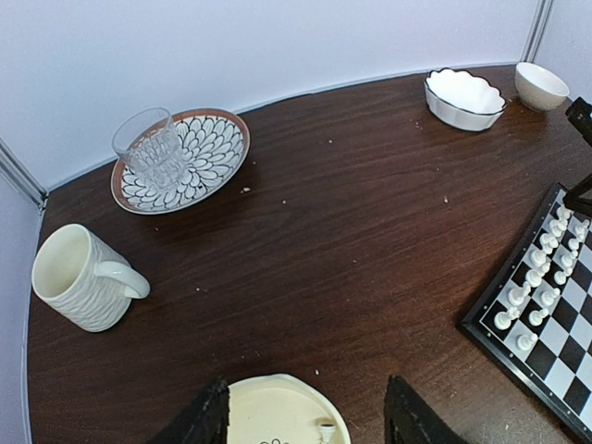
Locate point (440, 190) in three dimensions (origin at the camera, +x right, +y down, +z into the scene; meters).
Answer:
(0.173, -0.052, 0.368)

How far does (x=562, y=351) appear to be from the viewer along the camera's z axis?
0.224 m

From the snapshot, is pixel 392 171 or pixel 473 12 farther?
pixel 473 12

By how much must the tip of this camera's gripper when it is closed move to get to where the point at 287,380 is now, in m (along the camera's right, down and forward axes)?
(-0.016, 0.073, 0.149)

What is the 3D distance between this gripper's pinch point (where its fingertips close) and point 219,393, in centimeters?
2.9

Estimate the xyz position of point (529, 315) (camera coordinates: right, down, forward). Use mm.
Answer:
(226, 85, 249)

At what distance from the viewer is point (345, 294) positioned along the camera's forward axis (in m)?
0.305

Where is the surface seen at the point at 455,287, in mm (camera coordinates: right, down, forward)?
(158, 59, 297)

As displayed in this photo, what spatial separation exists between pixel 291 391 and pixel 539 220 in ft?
1.135

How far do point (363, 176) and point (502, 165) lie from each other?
0.706 feet

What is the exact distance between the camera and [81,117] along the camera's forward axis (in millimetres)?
403

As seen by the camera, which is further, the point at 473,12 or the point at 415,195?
the point at 473,12

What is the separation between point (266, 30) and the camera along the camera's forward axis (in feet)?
1.361

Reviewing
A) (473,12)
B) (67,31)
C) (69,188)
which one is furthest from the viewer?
(473,12)

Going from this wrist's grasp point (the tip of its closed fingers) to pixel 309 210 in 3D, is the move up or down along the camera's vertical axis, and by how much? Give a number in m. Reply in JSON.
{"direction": "up", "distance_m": 0.077}

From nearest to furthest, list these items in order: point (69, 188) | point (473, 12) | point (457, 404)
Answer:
point (457, 404), point (69, 188), point (473, 12)

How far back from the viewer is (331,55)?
1.584 feet

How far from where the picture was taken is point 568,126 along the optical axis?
0.436 m

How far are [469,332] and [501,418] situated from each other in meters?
0.095

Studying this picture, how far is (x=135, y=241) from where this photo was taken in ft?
1.186

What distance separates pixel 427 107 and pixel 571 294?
0.359 metres

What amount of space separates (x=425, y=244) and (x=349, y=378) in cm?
16.6

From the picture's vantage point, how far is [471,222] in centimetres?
33.8

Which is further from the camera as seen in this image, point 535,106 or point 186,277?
point 535,106

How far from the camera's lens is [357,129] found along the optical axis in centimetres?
44.3

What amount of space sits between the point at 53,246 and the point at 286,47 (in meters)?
0.442

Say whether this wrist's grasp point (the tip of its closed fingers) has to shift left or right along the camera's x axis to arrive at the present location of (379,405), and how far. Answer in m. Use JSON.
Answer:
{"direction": "right", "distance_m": 0.066}
